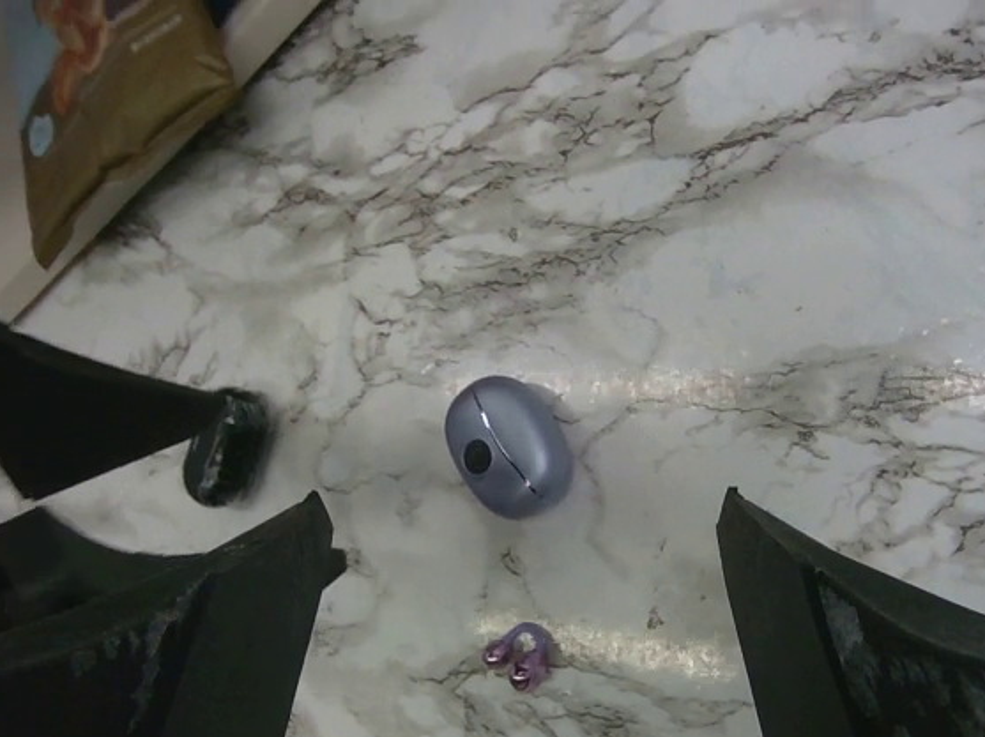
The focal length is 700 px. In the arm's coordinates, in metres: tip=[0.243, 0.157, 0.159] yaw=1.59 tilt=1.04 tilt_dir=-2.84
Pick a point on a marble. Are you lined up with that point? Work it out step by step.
Marble: at (786, 239)
Where the gripper would land, going straight down: (692, 510)
Gap right in the image ≈ 0.042 m
Gap up in the image ≈ 0.104 m
Image right, in the arm's axes = (cos(yaw), sin(yaw)) = (cos(1.59), sin(1.59)) = (-0.019, 1.000)
Image up, in the arm's axes = (-sin(yaw), cos(yaw)) = (-1.000, -0.019)
Move = gap right × image right + gap up × image up = 0.042 × (-0.019, 1.000) + 0.104 × (-1.000, -0.019) = (-0.105, 0.040) m
New position = tip + move = (0.243, 0.157) + (-0.105, 0.040) = (0.138, 0.197) m
Length of the move = √((-0.105)² + 0.040²) = 0.112 m
Lined up (within 0.02 m)? 0.112 ≥ 0.02, so no
